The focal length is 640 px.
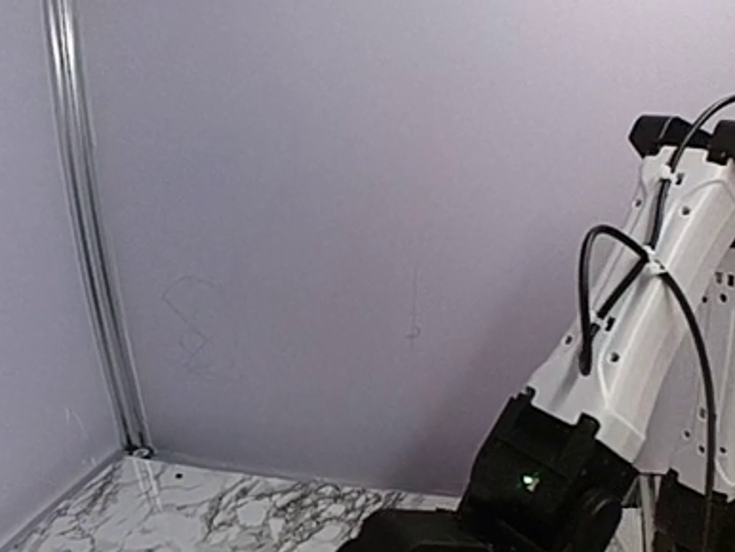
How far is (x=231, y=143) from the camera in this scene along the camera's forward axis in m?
0.77

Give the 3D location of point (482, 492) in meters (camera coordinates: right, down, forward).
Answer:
(0.065, 0.120, 0.342)

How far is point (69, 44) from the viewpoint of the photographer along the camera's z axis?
0.79m

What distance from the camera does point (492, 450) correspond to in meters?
0.35

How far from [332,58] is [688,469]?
1.815ft

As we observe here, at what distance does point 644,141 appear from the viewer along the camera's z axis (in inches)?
14.91

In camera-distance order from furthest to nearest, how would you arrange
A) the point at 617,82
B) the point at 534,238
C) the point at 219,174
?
the point at 219,174
the point at 534,238
the point at 617,82

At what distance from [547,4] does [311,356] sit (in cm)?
50.5

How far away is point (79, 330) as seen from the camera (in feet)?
2.77

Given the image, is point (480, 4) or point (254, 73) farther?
point (254, 73)

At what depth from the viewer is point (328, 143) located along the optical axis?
73.0 cm

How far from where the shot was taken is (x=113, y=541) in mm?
664

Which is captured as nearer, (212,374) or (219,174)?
(219,174)

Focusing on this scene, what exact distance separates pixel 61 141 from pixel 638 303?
77.5cm

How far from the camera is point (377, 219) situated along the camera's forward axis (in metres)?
0.74

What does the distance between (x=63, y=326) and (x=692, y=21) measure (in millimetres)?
857

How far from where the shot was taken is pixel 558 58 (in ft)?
2.05

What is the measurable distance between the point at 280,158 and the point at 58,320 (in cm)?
37.9

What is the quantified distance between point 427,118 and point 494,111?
0.241 ft

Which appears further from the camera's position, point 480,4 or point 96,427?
point 96,427

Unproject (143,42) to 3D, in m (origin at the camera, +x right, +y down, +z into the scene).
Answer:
(-0.287, -0.308, 0.769)

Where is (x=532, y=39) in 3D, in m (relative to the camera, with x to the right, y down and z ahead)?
(0.172, -0.249, 0.629)

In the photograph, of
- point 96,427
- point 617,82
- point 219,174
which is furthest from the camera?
point 96,427
